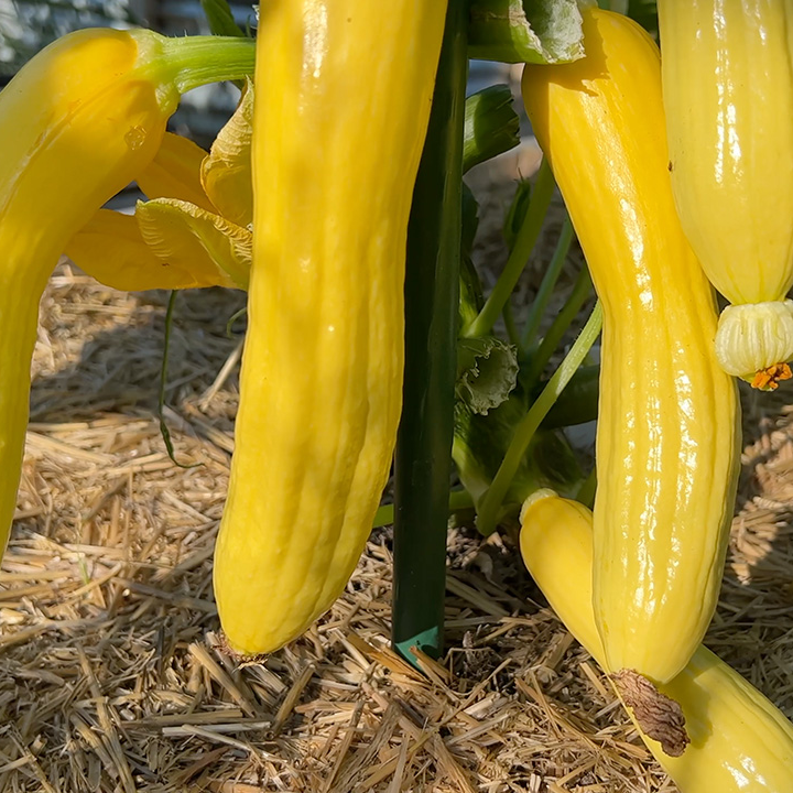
How much distance separates the camera from the green plant stem at (534, 422)? Report lengths in centimetres. Number only.
51.6
Camera distance of the yellow squash at (641, 352)? Report lengths in centimetres. Number only.
39.8
Verify: the yellow squash blossom at (181, 217) has smaller depth from the camera than the surface at (780, 220). (Y/N)
N
